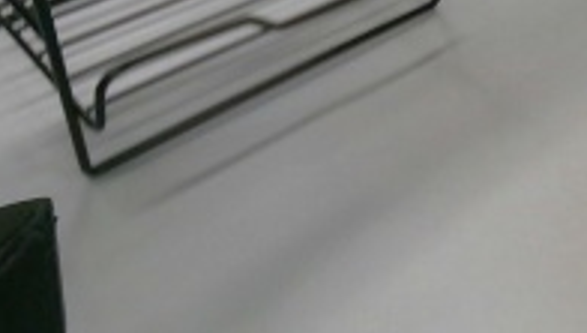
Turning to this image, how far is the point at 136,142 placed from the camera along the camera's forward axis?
25.8 centimetres

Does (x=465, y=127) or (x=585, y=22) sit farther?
(x=585, y=22)

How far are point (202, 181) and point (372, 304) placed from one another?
0.079m

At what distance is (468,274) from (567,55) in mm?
146

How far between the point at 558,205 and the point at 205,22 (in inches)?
6.98

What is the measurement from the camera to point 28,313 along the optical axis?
7.9cm

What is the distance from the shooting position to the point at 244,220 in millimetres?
237

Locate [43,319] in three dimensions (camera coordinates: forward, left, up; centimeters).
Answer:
(8.3, 3.3, -2.0)

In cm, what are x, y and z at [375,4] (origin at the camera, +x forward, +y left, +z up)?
(33.5, -4.1, 8.2)

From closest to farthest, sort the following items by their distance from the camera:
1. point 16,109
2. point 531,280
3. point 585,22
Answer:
point 531,280
point 16,109
point 585,22

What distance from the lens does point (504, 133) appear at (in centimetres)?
28.0

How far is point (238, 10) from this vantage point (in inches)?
12.65

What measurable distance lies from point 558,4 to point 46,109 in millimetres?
263

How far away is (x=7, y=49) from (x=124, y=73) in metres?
0.055

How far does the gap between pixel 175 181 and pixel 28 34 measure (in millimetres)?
111

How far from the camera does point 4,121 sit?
259mm

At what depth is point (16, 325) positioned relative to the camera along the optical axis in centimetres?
7.6

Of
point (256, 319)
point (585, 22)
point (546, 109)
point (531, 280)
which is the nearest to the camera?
point (256, 319)

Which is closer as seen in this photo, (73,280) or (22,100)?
(73,280)

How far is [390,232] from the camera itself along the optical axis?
0.240m

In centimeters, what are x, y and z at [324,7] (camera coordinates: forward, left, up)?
(32.7, -1.5, 7.9)

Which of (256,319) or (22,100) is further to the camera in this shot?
(22,100)

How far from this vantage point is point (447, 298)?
223mm
